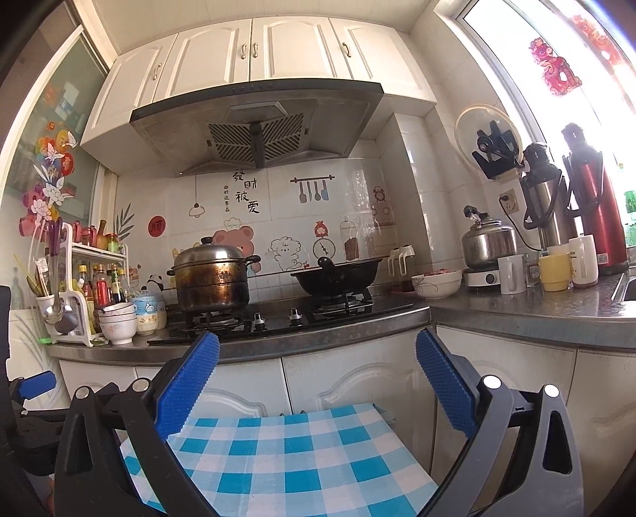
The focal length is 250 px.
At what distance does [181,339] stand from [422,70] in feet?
5.011

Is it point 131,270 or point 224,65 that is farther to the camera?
point 131,270

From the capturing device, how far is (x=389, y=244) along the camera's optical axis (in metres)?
1.172

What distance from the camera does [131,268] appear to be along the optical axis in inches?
37.33

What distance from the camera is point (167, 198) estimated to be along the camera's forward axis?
101.3 centimetres

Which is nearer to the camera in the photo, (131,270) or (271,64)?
(271,64)

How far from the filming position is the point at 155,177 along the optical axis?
100.6 cm

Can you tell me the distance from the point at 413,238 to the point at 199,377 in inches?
41.89

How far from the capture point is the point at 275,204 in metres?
1.099

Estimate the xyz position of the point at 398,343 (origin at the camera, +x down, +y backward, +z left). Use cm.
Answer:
(20.8, -58.5, -20.3)

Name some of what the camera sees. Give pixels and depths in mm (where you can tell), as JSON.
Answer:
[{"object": "steel kettle", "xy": [487, 243], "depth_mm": 619}, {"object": "red flask", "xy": [596, 215]}, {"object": "patterned bowl", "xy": [435, 284], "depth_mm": 660}, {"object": "yellow mug", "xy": [554, 273]}, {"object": "steel range hood", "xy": [254, 123], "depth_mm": 748}]

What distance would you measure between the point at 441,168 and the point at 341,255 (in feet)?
2.059

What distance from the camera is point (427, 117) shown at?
95.7cm

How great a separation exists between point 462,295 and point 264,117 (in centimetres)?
87.1

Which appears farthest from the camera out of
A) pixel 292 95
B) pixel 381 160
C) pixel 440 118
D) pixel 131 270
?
pixel 381 160

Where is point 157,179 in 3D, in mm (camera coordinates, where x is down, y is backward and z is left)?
(-432, -1008, 839)

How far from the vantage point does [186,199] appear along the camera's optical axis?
1030 mm

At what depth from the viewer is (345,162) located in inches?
46.21
